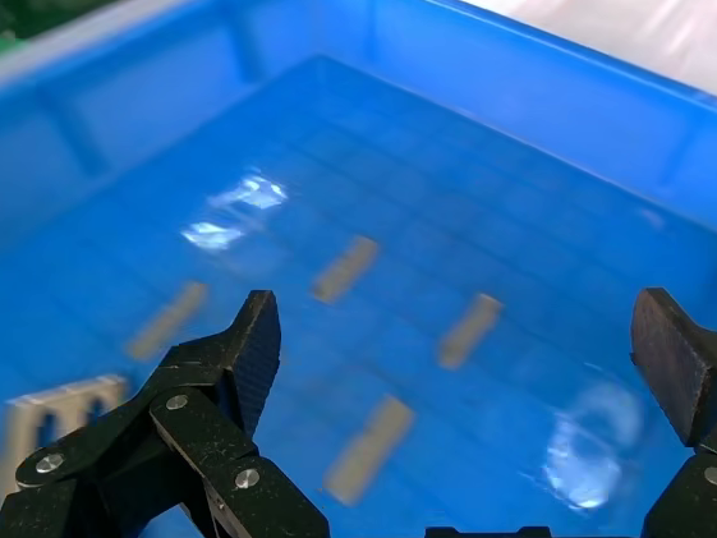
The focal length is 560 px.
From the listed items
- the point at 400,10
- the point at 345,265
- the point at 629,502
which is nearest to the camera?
the point at 629,502

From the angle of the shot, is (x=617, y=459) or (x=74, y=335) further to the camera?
(x=74, y=335)

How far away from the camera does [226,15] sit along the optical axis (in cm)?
34.8

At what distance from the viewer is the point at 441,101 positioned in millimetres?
376

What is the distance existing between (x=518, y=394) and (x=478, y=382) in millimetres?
19

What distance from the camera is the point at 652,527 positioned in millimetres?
71

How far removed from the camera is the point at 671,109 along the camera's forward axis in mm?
275

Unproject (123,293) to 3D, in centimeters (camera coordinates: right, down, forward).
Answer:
(-11.6, 1.2, 29.1)

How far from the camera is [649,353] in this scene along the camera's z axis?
14.1 centimetres

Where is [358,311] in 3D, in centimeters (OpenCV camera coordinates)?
(0.1, 2.1, 28.0)

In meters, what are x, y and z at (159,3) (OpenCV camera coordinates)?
(-0.115, -0.155, 0.335)

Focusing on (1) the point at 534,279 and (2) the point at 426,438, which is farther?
(1) the point at 534,279

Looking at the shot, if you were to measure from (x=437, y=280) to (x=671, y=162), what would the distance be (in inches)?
5.78

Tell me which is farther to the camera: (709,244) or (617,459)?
(709,244)

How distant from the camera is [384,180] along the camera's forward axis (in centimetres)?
33.6

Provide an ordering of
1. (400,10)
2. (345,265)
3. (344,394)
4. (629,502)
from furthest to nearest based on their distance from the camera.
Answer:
(400,10)
(345,265)
(344,394)
(629,502)

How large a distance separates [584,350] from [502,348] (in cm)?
3.9

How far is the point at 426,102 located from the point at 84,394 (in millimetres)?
268

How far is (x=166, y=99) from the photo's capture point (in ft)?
1.123

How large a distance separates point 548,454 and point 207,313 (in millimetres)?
173

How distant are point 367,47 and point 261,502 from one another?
362 millimetres

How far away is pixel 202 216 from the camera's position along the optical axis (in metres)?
0.322

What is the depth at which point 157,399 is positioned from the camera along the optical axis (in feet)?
0.365
